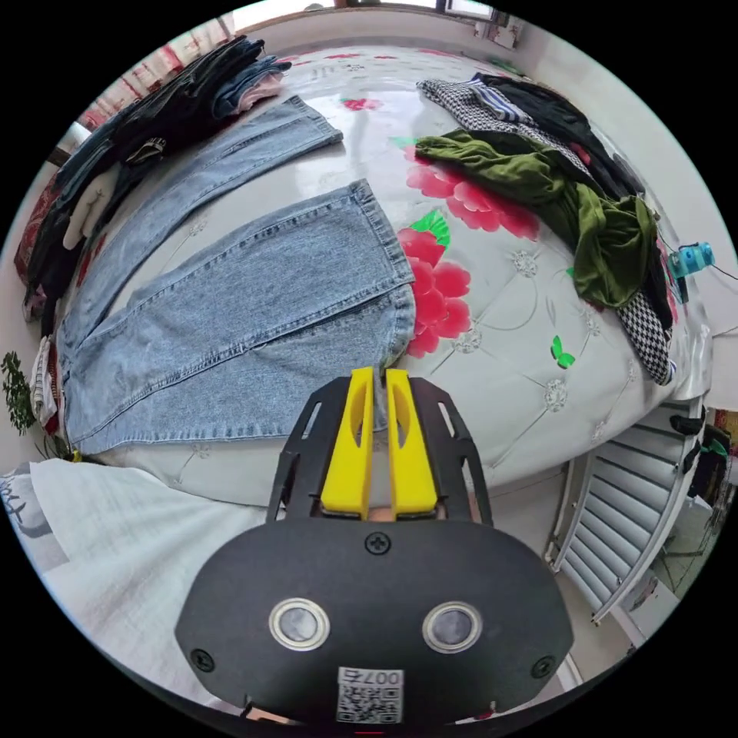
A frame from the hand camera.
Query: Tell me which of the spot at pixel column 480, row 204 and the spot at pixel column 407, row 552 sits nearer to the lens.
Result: The spot at pixel column 407, row 552.
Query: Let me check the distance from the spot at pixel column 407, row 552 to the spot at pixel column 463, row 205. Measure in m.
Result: Approximately 0.233 metres.
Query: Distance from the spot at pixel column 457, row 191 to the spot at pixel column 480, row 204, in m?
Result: Approximately 0.025 metres.
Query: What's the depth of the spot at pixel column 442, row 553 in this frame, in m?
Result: Approximately 0.040 metres.
